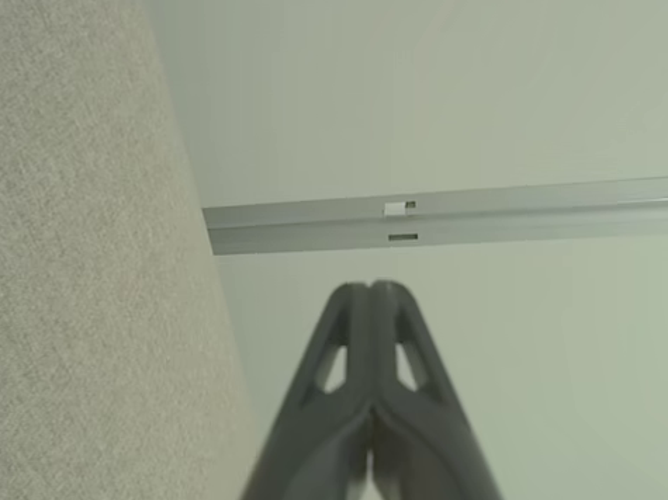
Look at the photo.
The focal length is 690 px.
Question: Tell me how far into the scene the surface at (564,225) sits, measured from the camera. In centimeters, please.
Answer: 78.5cm.

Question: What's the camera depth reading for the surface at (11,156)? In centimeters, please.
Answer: 24.3cm.

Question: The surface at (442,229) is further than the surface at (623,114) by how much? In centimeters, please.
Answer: 10.5cm.

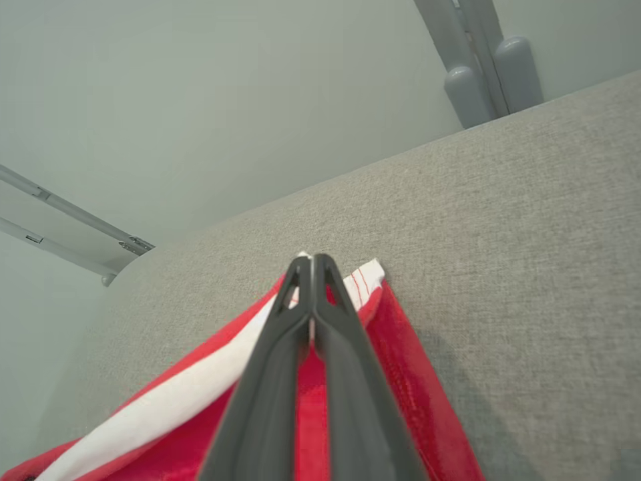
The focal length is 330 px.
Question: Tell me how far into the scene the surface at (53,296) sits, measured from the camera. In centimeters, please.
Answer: 79.4cm.

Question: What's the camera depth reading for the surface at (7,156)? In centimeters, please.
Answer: 73.6cm.

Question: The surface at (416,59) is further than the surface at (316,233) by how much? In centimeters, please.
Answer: 19.2cm.

